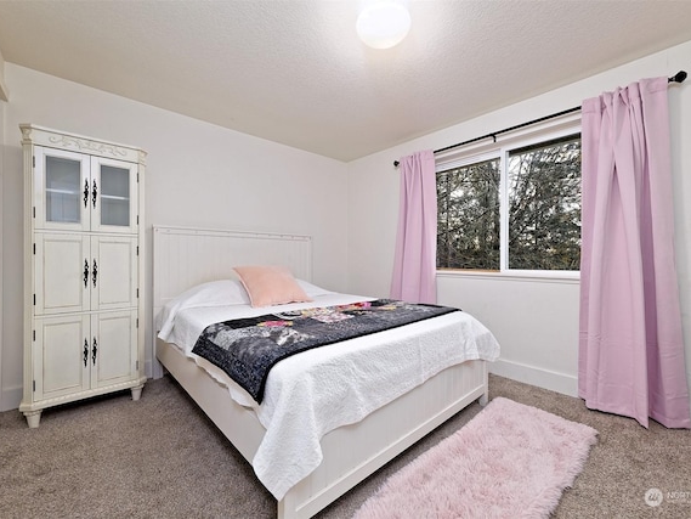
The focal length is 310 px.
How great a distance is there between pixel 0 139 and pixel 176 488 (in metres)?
2.52

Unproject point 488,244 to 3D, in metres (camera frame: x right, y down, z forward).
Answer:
(1.36, -0.14, 2.92)

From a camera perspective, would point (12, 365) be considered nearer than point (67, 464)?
No

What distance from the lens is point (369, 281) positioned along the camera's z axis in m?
3.87

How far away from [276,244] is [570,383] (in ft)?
9.52

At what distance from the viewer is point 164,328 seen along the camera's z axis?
224 centimetres

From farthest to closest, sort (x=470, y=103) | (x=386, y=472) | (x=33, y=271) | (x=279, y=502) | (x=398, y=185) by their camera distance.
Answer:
(x=398, y=185)
(x=470, y=103)
(x=33, y=271)
(x=386, y=472)
(x=279, y=502)

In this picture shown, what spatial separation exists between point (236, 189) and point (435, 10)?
2288mm

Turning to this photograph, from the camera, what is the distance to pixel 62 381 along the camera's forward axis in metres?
1.97

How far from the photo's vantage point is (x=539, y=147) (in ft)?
8.54

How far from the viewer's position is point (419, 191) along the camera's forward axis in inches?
125

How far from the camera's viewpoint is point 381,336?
1.59m

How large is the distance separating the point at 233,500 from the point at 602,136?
3.02 meters

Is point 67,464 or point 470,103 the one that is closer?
point 67,464

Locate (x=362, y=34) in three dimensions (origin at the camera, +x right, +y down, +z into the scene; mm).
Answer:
(89, -1173, 1602)

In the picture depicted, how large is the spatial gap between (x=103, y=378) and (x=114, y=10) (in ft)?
7.33

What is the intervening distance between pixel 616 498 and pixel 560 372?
3.89 ft

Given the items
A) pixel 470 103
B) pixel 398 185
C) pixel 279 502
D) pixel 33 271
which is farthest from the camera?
pixel 398 185

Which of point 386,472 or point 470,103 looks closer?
point 386,472

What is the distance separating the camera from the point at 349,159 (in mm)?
4089

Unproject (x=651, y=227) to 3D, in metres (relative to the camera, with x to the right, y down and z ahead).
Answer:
(1.94, -0.20, 1.94)

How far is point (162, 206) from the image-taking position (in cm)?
271

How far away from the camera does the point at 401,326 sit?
177 cm
